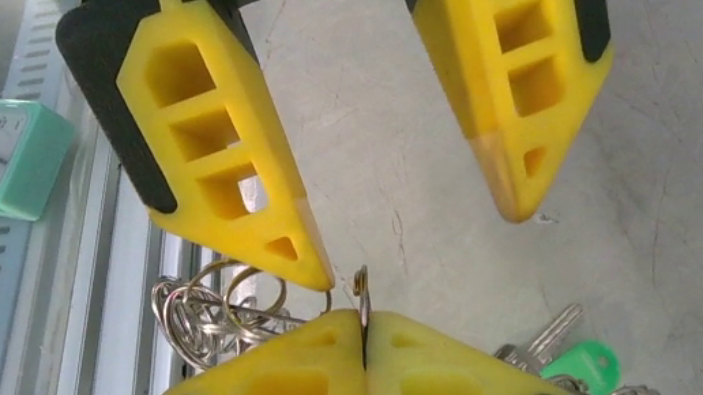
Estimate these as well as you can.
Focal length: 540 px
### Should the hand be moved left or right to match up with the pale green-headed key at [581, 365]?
right

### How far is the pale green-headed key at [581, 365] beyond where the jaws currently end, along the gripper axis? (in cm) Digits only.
9

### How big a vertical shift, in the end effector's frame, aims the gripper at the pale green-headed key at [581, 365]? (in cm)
11 down

